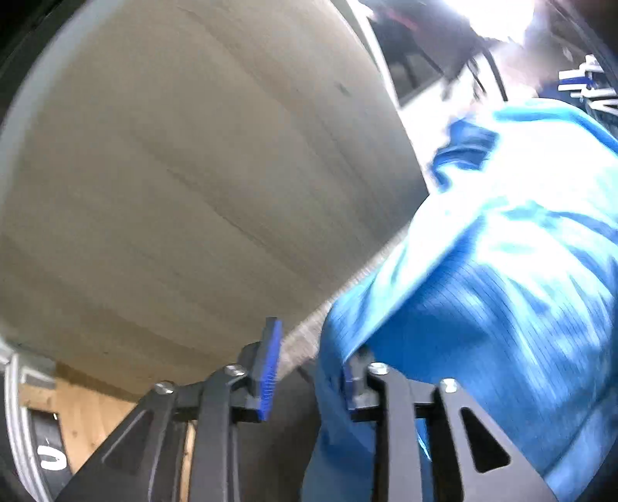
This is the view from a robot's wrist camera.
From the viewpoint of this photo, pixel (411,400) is 2.3 in away.
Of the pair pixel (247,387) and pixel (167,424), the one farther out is pixel (247,387).
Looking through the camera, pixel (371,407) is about 2.5 in away.
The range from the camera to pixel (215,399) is 2.4 in.
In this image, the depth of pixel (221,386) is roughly 2.6 in.
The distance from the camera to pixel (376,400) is 2.5 in.
